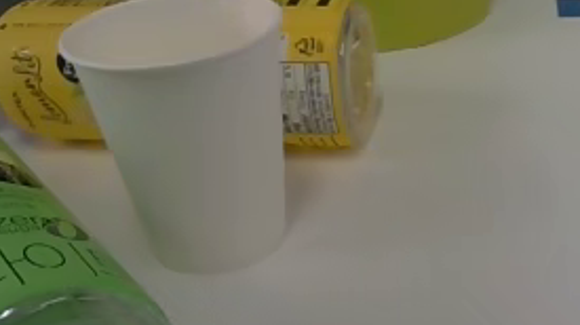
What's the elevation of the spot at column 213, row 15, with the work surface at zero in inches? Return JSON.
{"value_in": 3.0}
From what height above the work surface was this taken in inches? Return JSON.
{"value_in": 6.7}
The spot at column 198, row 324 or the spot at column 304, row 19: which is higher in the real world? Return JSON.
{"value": "spot at column 304, row 19"}
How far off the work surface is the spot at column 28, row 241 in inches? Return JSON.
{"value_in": 2.5}
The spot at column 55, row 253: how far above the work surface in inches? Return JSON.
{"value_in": 2.4}
